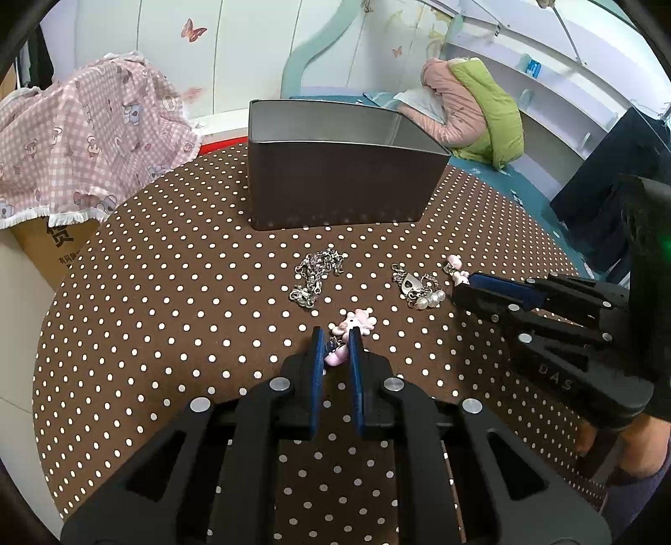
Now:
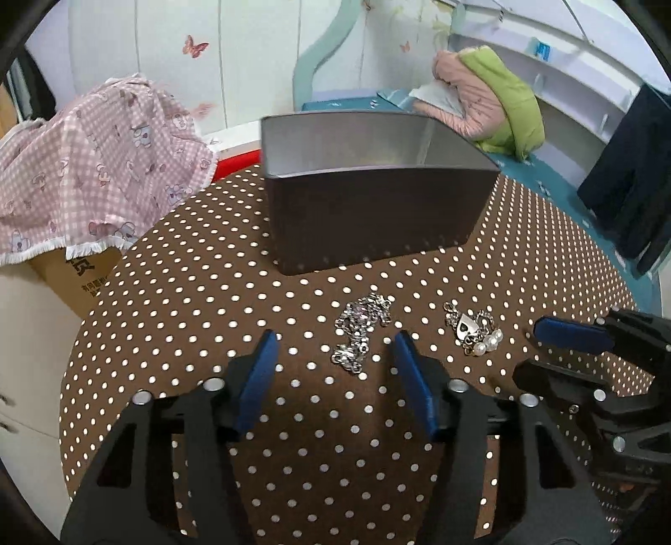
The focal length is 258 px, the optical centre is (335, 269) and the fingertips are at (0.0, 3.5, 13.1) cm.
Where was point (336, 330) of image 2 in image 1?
[295, 275]
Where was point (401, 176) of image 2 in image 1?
[365, 151]
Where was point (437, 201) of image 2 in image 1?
[390, 176]
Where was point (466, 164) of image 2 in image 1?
[420, 148]
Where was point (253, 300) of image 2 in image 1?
[227, 248]
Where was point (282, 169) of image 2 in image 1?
[266, 138]
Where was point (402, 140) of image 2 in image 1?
[374, 127]
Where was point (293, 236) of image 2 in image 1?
[266, 194]
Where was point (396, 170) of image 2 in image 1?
[361, 145]
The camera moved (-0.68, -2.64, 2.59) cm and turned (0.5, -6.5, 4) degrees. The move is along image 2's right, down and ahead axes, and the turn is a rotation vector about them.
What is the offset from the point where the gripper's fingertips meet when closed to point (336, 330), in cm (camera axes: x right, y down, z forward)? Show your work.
Match in image 1: (295, 275)
Lens distortion: small
Without the rotation = (295, 275) rotated by (-0.5, 6.5, -4) degrees = (325, 279)
Disparity in y = 279 - 330 = -51 px
Pixels from centre = 279 - 269 = 10 px
Depth = (focal length * move down - pixels from centre * move ahead) / disparity = (258 * (-2.64) - 10 * 2.59) / (-51) = (-681.12 - 25.9) / (-51) = -707.02 / (-51) = 13.9 cm
Right of the camera = (x - centre x) * depth / focal length = (336 - 335) * 13.9 / 258 = 0.1 cm
Down from the camera = (y - centre y) * depth / focal length = (330 - 269) * 13.9 / 258 = 3.3 cm
Offset = (right, down, depth) - fingertips = (0.1, 3.3, 13.9) - (0.0, 3.5, 13.1) = (0.1, -0.2, 0.8) cm
Is that point where the fingertips would close? maybe
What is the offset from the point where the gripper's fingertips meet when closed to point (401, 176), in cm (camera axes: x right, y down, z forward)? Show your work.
Match in image 1: (365, 151)
Lens distortion: too large to triangulate
Estimated depth ≈ 11.8 cm
Right of the camera ≈ 3.2 cm
Down from the camera ≈ -4.6 cm
Offset = (right, down, depth) - fingertips = (3.2, -4.6, 11.8) - (0.0, 3.5, 13.1) = (3.2, -8.1, -1.3) cm
Is that point where the fingertips would close? no
